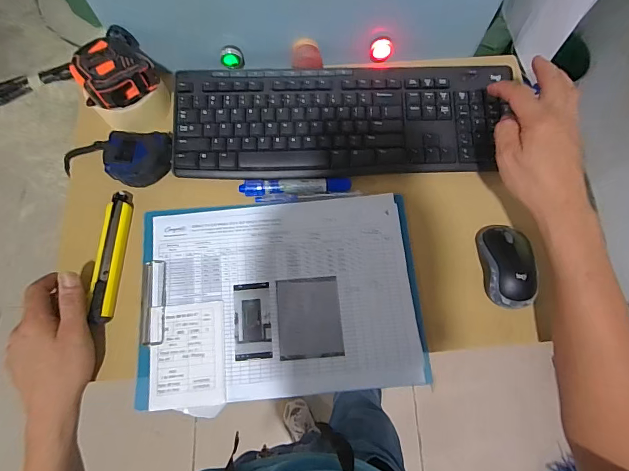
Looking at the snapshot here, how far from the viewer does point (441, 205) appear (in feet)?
1.512

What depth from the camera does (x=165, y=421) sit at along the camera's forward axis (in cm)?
137.8

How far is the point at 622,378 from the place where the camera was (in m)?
0.324

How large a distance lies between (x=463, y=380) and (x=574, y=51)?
1.368 meters

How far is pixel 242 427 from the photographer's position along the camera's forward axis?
4.646 ft

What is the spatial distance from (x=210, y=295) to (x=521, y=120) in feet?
1.251

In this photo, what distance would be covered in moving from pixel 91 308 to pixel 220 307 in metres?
0.138

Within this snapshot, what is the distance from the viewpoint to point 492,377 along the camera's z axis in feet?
4.741

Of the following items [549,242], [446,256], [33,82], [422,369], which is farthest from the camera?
[33,82]

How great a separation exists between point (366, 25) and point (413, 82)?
0.096 metres

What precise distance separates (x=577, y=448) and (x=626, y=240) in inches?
51.72

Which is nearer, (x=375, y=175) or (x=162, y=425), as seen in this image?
(x=375, y=175)

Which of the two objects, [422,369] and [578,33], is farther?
[578,33]

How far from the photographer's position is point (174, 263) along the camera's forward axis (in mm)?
438

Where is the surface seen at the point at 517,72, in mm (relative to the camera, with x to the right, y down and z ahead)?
(285, -230, 521)

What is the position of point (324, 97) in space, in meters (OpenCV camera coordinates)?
(0.012, -0.177, 0.472)

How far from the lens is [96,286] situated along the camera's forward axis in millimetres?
417

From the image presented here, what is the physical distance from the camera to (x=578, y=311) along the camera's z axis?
35.0 centimetres

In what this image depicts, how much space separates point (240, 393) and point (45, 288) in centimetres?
24.7

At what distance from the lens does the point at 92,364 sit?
38.8 centimetres

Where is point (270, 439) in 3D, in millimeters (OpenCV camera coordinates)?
(-163, 763, 1383)

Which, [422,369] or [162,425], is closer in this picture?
[422,369]

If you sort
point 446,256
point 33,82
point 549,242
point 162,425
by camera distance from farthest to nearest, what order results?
1. point 33,82
2. point 162,425
3. point 446,256
4. point 549,242
